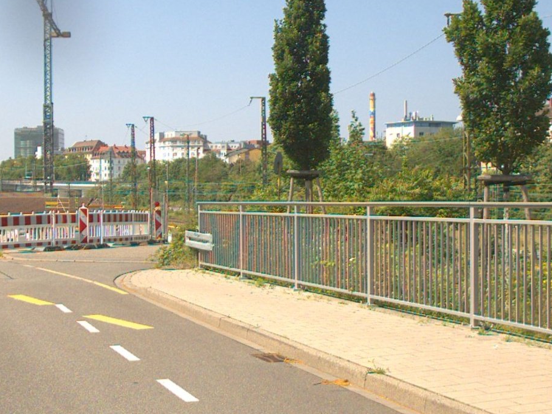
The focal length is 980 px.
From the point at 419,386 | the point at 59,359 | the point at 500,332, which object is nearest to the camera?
the point at 419,386

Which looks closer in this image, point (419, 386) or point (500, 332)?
point (419, 386)

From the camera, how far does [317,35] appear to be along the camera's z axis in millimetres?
20107

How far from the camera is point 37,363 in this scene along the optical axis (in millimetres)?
9314

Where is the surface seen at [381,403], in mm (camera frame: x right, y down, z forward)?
(816, 1453, 7693)

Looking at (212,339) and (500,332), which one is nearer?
(500,332)

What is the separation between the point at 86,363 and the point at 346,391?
277cm

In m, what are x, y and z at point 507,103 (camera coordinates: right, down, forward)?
(3.10, -1.33, 13.38)

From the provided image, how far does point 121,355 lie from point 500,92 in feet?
21.5

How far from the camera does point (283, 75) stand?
19912 millimetres

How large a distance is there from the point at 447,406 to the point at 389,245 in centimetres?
561

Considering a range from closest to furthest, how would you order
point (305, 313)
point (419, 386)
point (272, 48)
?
point (419, 386) → point (305, 313) → point (272, 48)

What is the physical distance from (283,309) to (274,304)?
29.3 inches

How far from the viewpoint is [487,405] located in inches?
274

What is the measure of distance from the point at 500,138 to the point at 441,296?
2207 mm

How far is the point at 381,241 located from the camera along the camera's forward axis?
42.1ft

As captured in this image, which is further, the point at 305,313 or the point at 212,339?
the point at 305,313

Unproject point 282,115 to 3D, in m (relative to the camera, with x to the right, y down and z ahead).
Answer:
(0.14, -1.77, 20.04)

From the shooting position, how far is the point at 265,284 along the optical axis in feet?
52.7

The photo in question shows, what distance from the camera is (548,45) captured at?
13.6 meters

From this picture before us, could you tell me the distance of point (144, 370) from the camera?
8.99 m

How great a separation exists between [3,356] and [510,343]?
195 inches

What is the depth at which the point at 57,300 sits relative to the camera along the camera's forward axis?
48.8ft
